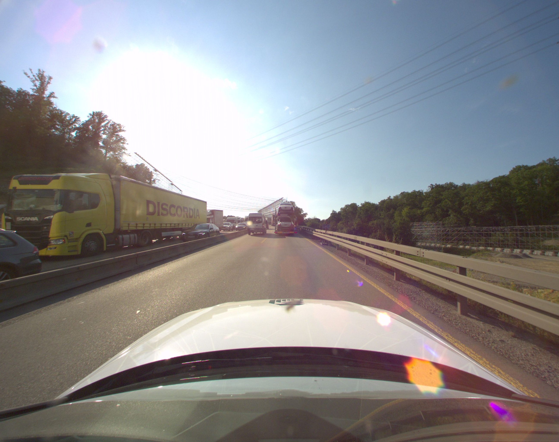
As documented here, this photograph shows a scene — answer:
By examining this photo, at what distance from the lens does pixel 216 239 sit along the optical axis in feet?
51.5

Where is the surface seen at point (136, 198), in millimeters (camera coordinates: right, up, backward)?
(-8815, 1263, -12531)

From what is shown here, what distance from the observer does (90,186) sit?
380 inches

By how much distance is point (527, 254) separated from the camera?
199 feet

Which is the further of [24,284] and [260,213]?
[260,213]

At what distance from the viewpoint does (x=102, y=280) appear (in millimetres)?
5652

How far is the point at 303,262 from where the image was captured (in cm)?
761

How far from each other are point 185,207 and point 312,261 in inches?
612

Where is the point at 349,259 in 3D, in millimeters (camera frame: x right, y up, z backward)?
(2625, -1567, -8328)

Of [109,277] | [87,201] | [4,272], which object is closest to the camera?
[4,272]

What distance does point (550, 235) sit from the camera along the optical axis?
259 ft

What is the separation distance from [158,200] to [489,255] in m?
82.5

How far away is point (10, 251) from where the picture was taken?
466 centimetres

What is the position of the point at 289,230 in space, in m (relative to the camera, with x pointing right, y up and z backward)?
(0.73, -1.25, -24.97)

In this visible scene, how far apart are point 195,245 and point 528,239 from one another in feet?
388

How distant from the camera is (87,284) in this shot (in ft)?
17.1

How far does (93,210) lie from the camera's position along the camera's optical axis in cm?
974

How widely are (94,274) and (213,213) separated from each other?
2355 cm

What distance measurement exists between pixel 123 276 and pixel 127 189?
784 cm

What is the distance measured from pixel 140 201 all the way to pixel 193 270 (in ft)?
29.7

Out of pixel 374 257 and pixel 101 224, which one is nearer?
pixel 374 257

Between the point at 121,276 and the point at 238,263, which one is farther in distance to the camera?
the point at 238,263

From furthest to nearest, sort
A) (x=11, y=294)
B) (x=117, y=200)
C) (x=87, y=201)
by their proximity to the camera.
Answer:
(x=117, y=200) → (x=87, y=201) → (x=11, y=294)
